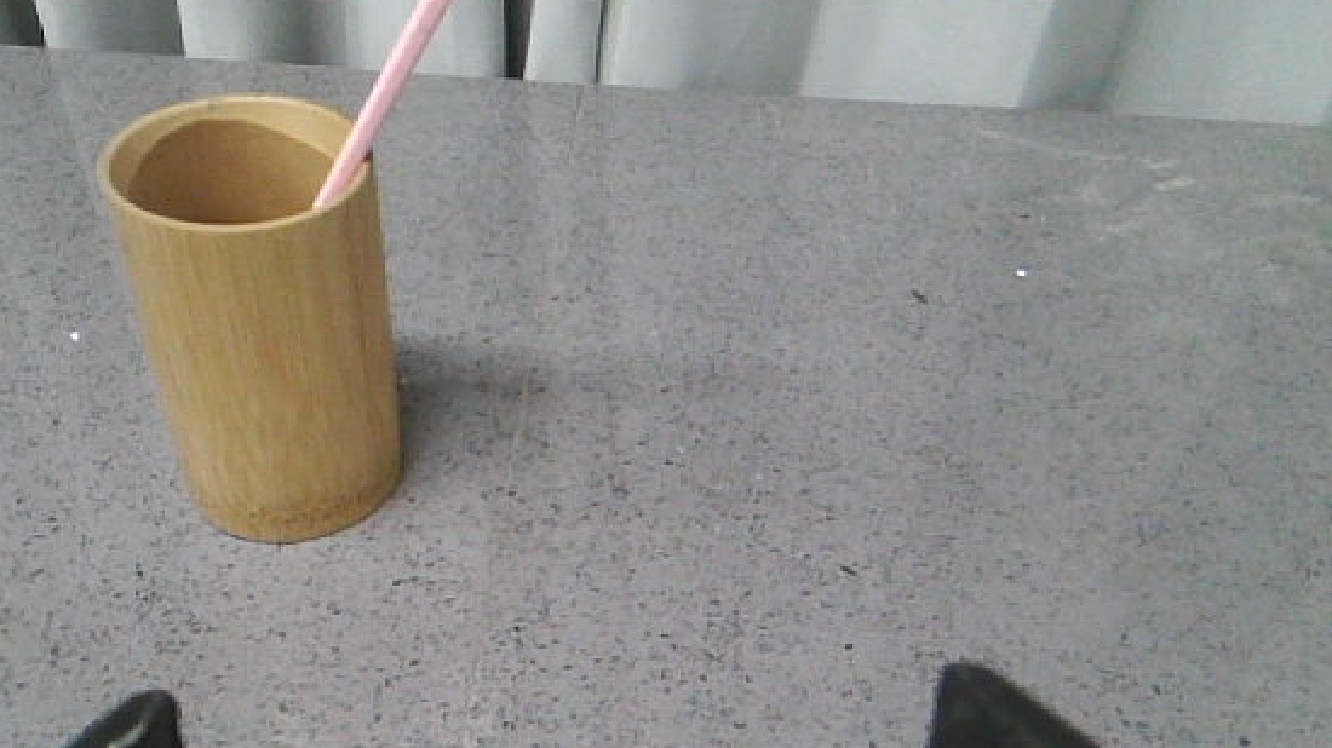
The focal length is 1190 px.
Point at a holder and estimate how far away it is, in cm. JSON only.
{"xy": [260, 325], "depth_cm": 35.0}
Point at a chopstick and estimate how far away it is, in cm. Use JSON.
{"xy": [417, 35], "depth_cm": 33.2}
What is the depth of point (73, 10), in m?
0.694
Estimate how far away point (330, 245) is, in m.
0.344
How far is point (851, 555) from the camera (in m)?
0.419
